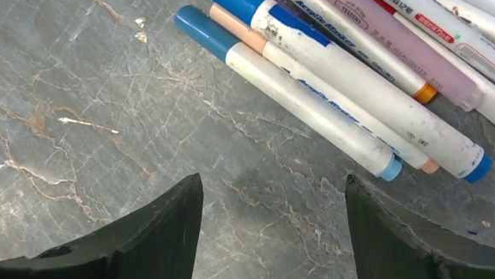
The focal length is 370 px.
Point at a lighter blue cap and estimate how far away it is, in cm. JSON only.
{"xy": [203, 32], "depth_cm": 16.5}
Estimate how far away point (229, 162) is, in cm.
18.1
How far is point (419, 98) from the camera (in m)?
0.159
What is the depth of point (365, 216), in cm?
11.6
